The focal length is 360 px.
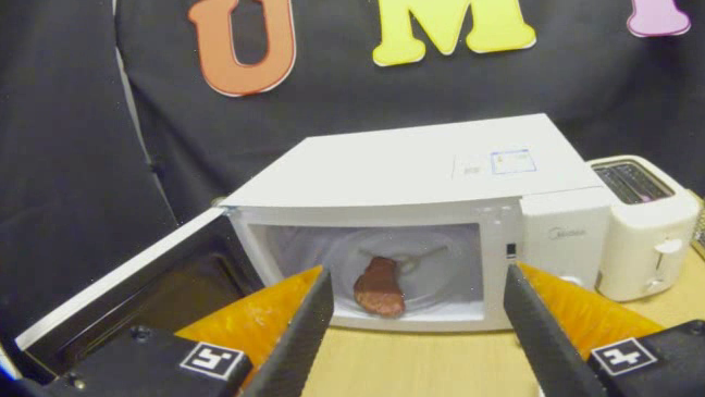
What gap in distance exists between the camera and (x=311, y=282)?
0.145m

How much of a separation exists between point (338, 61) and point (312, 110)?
0.141 m

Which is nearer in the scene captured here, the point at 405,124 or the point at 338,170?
the point at 338,170

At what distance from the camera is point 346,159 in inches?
18.57

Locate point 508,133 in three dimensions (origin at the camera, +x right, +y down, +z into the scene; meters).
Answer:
(0.221, -0.100, 0.449)

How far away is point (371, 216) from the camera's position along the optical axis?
0.334 meters

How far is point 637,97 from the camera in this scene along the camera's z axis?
0.540 meters

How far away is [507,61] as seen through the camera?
2.028ft

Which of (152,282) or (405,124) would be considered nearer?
(152,282)

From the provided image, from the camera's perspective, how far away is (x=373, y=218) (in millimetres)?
334

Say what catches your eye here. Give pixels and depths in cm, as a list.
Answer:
- food (380,288): 47.6 cm
- toaster (645,226): 30.6 cm
- microwave (411,172): 38.2 cm

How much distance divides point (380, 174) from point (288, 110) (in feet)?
1.565

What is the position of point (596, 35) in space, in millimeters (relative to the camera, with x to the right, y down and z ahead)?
(508, -370, 518)

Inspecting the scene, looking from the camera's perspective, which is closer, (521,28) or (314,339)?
(314,339)

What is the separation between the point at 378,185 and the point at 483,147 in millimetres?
158

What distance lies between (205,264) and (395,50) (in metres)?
0.602

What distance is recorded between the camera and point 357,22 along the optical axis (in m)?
0.662

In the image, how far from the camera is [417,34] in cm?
65.4
